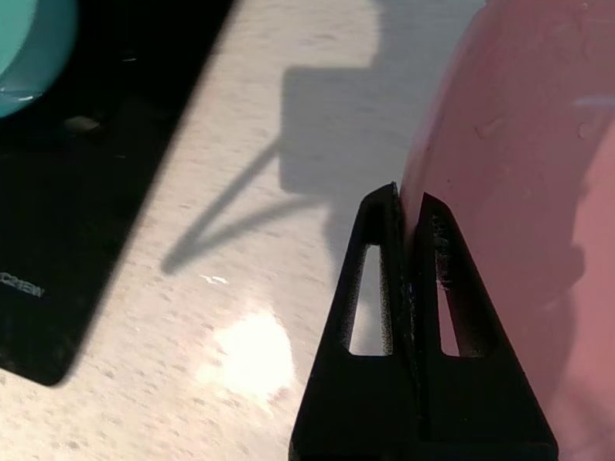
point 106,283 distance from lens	26.1 centimeters.
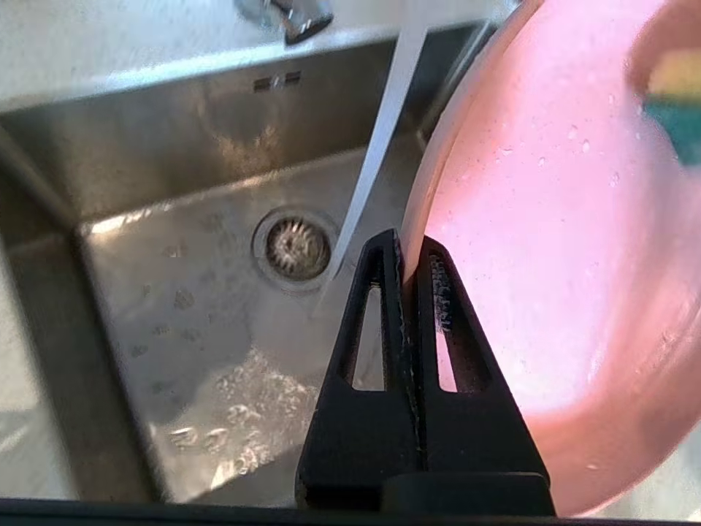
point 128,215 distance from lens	57.2 centimeters.
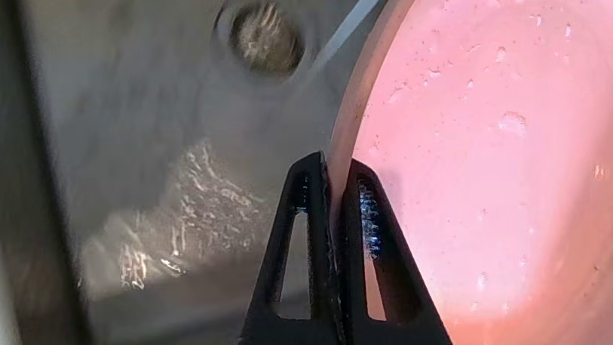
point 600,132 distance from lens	20.2 centimeters.
